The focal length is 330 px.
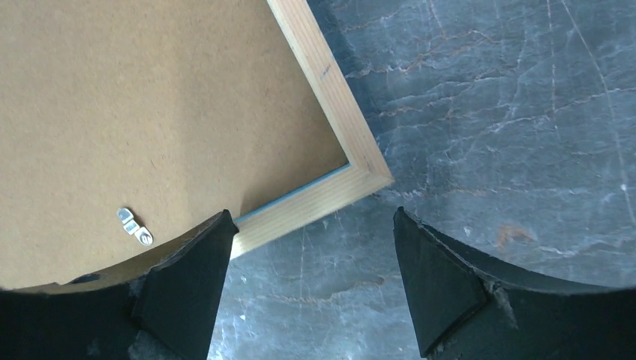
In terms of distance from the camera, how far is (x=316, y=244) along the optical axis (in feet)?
0.568

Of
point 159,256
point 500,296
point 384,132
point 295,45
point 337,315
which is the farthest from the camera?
point 337,315

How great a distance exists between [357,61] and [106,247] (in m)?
0.164

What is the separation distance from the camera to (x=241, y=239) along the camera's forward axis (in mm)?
158

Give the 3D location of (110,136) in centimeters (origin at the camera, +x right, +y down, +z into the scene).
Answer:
(-10.4, -2.3, 16.3)

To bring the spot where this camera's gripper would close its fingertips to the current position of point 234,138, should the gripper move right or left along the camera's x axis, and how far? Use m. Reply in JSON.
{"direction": "left", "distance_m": 0.038}

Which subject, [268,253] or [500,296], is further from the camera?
[268,253]

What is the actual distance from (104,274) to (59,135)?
126 mm

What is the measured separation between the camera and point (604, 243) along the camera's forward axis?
161 millimetres

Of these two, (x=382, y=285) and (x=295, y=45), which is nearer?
(x=295, y=45)

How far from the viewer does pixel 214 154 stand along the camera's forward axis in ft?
0.524

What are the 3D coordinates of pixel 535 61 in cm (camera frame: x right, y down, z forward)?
(10.0, -5.5, 14.6)

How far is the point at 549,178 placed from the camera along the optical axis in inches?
6.16

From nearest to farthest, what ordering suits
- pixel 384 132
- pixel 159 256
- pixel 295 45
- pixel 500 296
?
pixel 500 296
pixel 159 256
pixel 295 45
pixel 384 132

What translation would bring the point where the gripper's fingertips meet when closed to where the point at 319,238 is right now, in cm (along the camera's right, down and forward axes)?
(0.3, 1.3, 2.3)

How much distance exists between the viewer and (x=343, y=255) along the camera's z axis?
0.568 ft

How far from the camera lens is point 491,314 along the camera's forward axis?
6.7 centimetres

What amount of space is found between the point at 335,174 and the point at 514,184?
0.296ft

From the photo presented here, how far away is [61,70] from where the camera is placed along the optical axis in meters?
0.158

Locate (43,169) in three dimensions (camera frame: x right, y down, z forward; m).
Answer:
(-0.144, -0.006, 0.170)

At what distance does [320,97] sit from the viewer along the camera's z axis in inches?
5.41

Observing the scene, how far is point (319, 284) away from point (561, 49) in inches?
6.39

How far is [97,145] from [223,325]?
4.74 inches

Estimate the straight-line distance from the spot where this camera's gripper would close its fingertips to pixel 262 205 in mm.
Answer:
26

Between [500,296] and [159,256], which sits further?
[159,256]

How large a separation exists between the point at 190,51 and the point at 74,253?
0.129 meters

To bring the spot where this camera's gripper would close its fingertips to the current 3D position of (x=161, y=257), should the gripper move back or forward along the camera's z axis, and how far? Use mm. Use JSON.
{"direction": "back", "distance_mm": 59}
